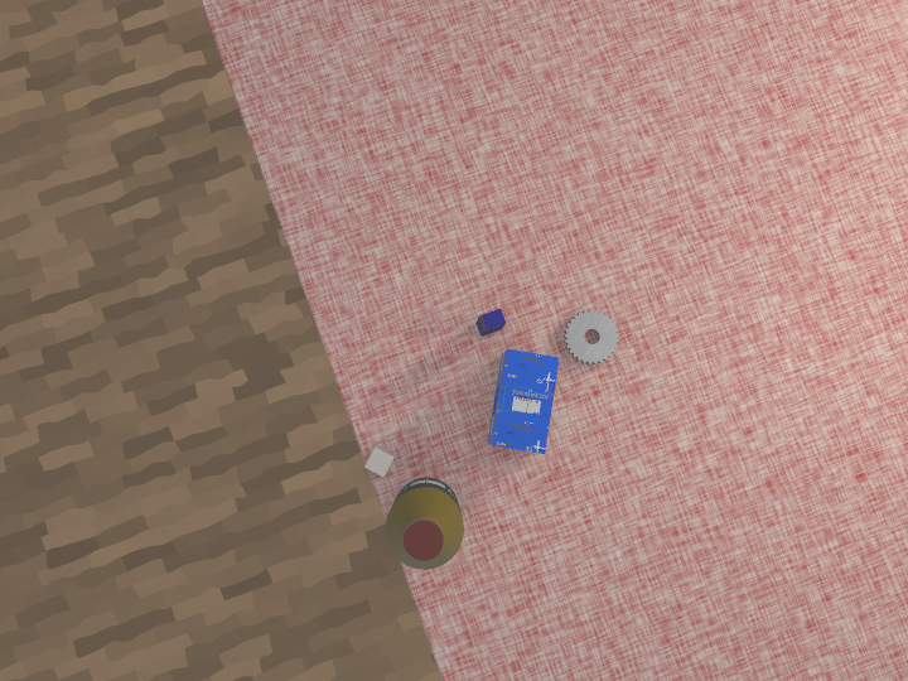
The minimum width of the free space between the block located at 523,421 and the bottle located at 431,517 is 0.057 metres.
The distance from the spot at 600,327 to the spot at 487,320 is 0.126 metres.
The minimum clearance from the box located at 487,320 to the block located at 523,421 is 0.024 metres.
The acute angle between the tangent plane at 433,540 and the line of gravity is 90°.
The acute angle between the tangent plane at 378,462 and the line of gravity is 90°.
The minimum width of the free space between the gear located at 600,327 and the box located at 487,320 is 0.063 metres.
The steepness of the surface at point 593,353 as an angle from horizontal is 1°.
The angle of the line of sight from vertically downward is 6°.
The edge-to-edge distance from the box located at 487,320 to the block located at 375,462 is 0.147 metres.
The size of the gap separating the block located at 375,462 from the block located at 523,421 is 0.092 metres.
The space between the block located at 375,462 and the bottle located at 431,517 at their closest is 0.020 metres.
